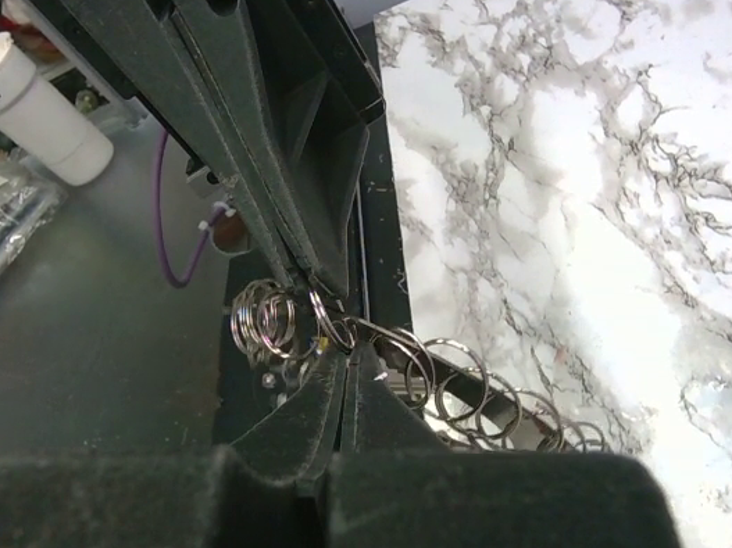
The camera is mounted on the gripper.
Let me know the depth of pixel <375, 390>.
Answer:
Close to 10.5 cm.
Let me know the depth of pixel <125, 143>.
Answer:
Close to 70.9 cm.
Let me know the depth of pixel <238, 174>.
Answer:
Close to 13.7 cm.
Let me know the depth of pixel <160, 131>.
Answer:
Close to 69.1 cm.
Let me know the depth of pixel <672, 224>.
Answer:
Close to 34.7 cm.
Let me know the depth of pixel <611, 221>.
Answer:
Close to 36.7 cm.
